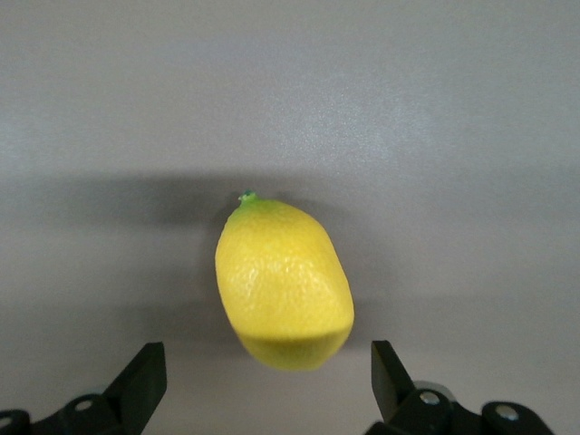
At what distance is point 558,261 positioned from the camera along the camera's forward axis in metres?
0.211

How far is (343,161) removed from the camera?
0.200 metres

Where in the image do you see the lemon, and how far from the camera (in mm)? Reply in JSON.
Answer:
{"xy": [283, 284], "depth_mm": 151}

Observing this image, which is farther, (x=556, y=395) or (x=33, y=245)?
(x=556, y=395)

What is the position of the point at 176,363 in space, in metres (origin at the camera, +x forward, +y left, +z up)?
(0.219, 0.073, -0.091)

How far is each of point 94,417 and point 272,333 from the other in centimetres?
7.3

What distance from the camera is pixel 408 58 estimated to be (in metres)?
0.191

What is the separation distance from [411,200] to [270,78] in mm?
106

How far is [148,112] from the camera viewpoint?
194 millimetres

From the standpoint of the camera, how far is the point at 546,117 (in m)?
0.197

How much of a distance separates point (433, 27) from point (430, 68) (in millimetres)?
21

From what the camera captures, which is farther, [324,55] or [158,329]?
[158,329]

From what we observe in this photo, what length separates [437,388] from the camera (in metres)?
0.219

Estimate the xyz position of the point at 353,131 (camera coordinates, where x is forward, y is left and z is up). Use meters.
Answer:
(0.197, -0.035, 0.049)

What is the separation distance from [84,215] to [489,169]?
0.237 meters

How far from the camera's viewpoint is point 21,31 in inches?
7.34

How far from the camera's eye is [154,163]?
19.9cm

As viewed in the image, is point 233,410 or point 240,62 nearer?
point 240,62
